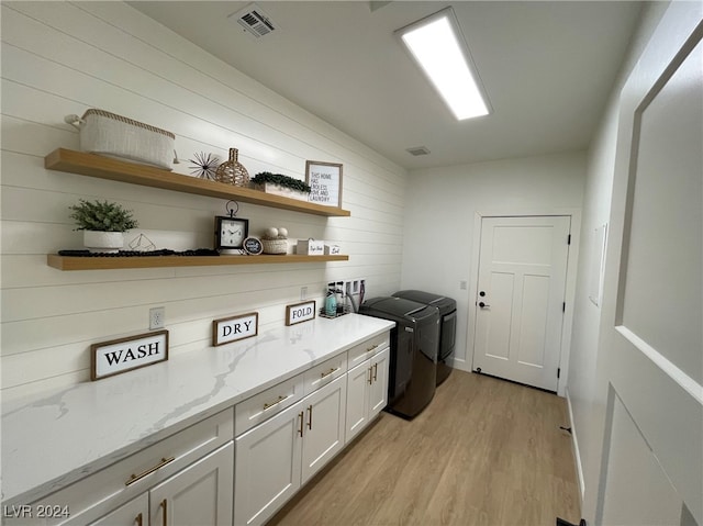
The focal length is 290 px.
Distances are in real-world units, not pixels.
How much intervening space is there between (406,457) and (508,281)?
7.34ft

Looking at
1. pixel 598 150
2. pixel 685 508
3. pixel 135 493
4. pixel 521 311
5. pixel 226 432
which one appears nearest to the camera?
pixel 685 508

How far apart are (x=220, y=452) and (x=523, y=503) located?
6.11ft

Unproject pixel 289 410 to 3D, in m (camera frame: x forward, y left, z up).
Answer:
(1.54, 0.34, -0.80)

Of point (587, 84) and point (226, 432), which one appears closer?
point (226, 432)

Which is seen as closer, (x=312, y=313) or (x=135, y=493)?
(x=135, y=493)

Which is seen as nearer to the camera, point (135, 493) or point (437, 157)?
point (135, 493)

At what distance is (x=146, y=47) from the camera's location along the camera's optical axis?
144 centimetres

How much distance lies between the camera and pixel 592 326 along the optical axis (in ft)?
5.82

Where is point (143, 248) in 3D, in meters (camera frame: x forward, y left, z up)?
(1.46, 1.07, 0.07)

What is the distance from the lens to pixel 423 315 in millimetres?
2680

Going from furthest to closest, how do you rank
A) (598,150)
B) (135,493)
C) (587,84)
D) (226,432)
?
(598,150) → (587,84) → (226,432) → (135,493)

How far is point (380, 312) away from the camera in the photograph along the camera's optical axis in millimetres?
2693

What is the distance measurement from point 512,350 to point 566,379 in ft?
1.78

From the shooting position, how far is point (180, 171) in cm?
158

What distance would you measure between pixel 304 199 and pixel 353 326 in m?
1.06

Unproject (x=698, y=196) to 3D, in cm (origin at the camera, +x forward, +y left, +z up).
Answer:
(40, -49, 9)

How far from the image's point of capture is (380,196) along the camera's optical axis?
11.1 feet

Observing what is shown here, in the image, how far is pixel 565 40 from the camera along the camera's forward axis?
146cm

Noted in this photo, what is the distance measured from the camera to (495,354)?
3.44 meters

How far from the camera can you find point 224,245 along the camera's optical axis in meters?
1.70

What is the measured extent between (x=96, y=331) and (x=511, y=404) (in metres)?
3.40

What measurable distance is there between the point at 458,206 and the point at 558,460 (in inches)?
103
